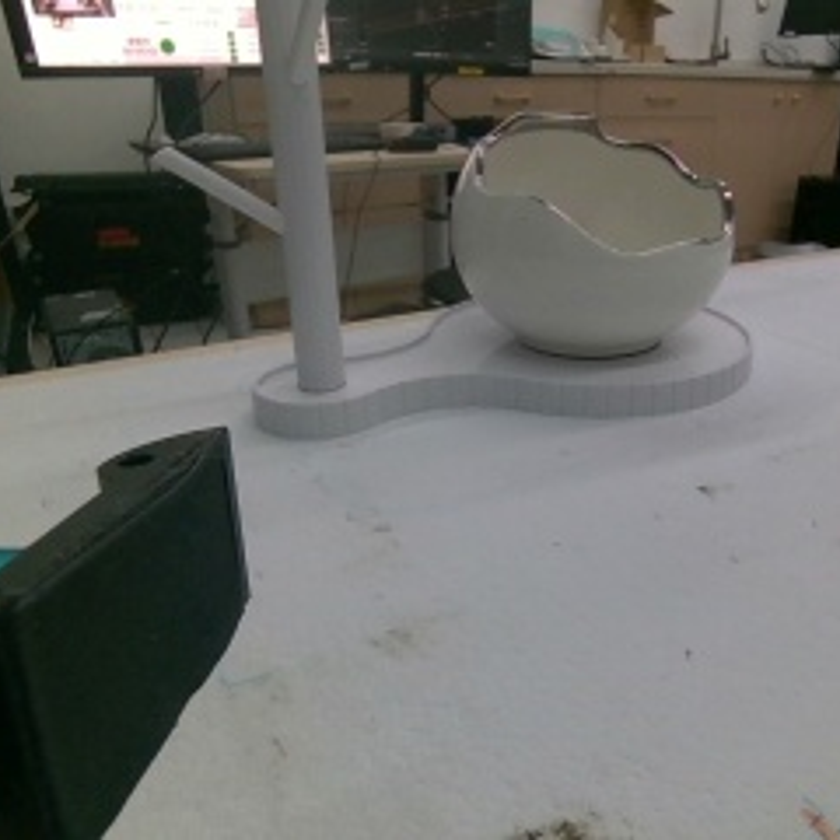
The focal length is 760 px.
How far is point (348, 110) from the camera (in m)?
2.080
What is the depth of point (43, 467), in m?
0.289
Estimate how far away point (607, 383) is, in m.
0.334
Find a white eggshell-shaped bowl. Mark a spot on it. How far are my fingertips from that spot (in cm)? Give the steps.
Where the fingertips would meet: pixel (593, 470), depth ~ 11.4 cm
White eggshell-shaped bowl: pixel (586, 274), depth ~ 32.1 cm
Forward = object depth - fingertip depth = 32.1 - 11.4 = 20.7 cm
Right of the fingertips ~ 1.5 cm
Down from the fingertips ~ -6.9 cm
Distance = sqrt(forward**2 + right**2 + down**2) = sqrt(20.7**2 + 1.5**2 + (-6.9)**2) = 21.9 cm
